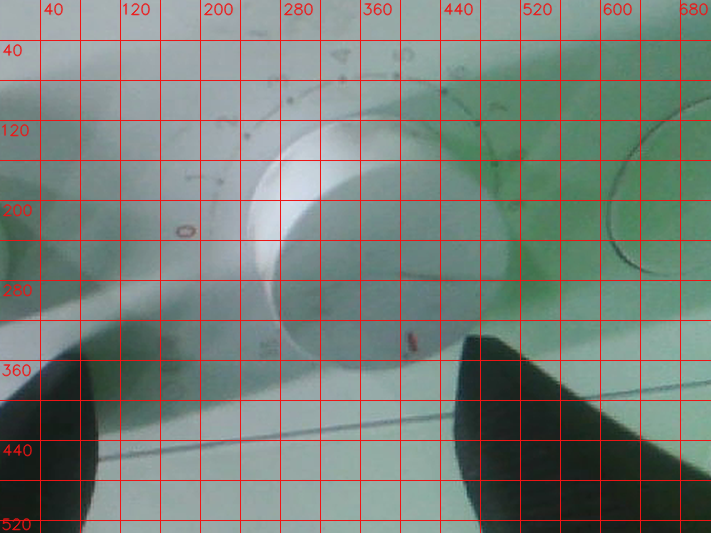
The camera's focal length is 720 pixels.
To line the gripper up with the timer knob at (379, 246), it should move 1.7 centimeters to the right and 3.2 centimeters up.
